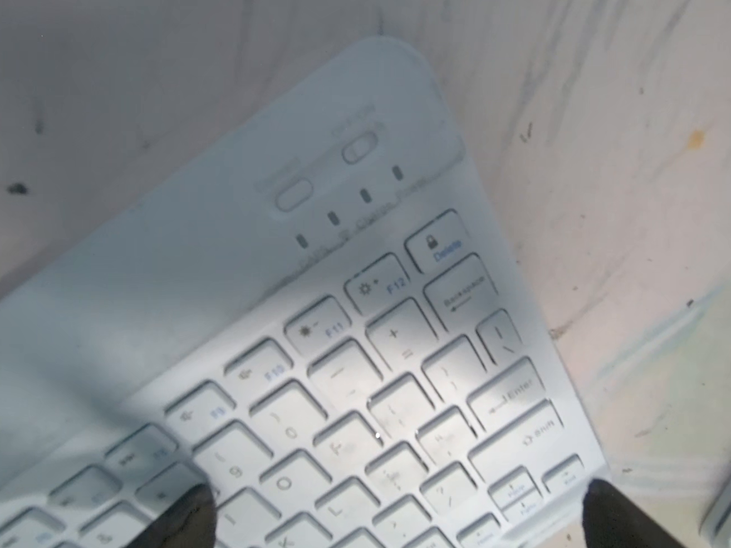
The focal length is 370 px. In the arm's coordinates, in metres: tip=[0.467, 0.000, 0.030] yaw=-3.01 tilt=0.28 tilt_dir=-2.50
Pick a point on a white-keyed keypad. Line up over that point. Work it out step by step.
White-keyed keypad: at (339, 380)
Going straight down, the gripper lands at: (390, 449)
Gap right in the image ≈ -0.013 m
Gap up in the image ≈ 0.024 m
Image right, in the arm's axes = (cos(yaw), sin(yaw)) = (cos(-3.01), sin(-3.01)) = (-0.991, -0.131)
Image up, in the arm's axes = (-sin(yaw), cos(yaw)) = (0.131, -0.991)
Move = gap right × image right + gap up × image up = -0.013 × (-0.991, -0.131) + 0.024 × (0.131, -0.991) = (0.016, -0.022) m
New position = tip + move = (0.467, 0.000) + (0.016, -0.022) = (0.483, -0.022) m
Length of the move = √(0.016² + (-0.022)²) = 0.027 m
Lined up to begin with (within 0.02 m)? 0.027 ≥ 0.02, so no
